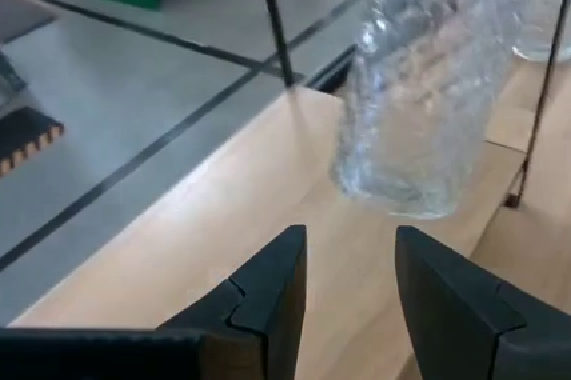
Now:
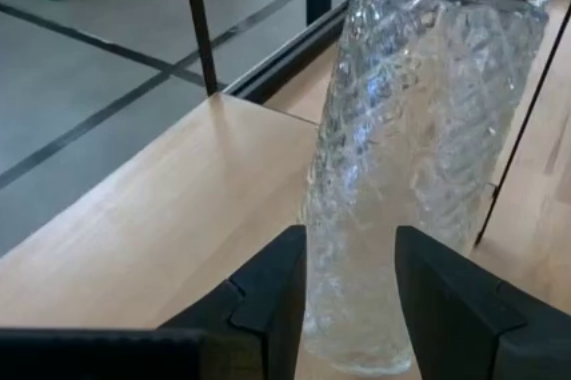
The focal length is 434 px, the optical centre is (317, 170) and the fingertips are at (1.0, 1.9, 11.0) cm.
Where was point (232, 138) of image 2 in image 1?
[306, 125]
